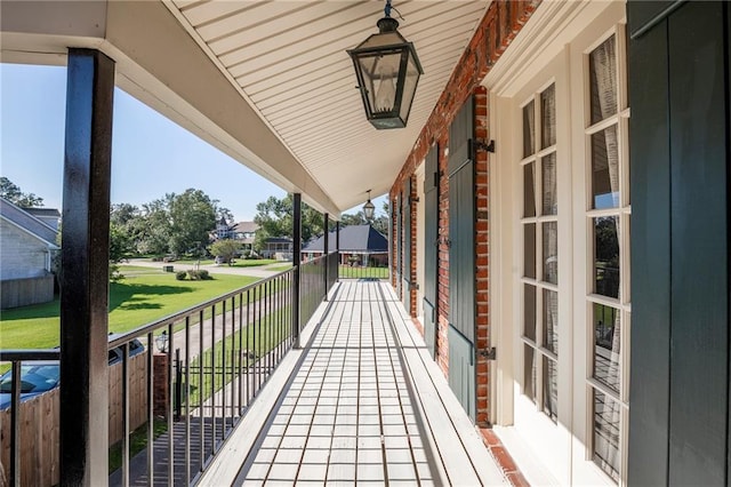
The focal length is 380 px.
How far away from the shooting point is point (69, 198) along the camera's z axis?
1110 millimetres

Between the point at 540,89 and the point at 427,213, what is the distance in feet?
7.39

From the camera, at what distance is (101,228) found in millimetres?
1161

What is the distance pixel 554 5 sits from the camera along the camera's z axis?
1543 millimetres

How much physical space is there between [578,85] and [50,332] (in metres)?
2.32

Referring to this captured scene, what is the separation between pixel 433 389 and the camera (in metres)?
3.12

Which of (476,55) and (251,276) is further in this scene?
(251,276)

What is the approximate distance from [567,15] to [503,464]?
84.7 inches

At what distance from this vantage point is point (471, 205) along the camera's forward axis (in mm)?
2400

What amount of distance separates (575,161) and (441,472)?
171 centimetres

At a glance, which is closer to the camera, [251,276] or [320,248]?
[251,276]

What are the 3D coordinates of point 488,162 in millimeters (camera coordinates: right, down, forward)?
(780, -512, 2383)

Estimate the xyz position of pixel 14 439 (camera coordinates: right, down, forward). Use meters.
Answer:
(-1.10, 0.61, 1.18)

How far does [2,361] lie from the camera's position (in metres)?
1.23

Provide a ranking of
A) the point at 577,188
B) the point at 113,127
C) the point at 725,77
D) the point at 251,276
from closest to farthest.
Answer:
the point at 725,77, the point at 113,127, the point at 577,188, the point at 251,276

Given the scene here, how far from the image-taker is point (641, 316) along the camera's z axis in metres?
0.98

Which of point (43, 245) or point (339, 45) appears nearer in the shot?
point (43, 245)

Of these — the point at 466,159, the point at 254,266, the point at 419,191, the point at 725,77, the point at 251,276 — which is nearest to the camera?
the point at 725,77

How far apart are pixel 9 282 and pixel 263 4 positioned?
1.46 meters

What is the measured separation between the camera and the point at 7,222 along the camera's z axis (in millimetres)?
1317

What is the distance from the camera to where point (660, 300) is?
90cm

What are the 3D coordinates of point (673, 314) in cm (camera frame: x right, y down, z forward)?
(70, 16, 86)

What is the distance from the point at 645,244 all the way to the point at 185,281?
8.61 meters
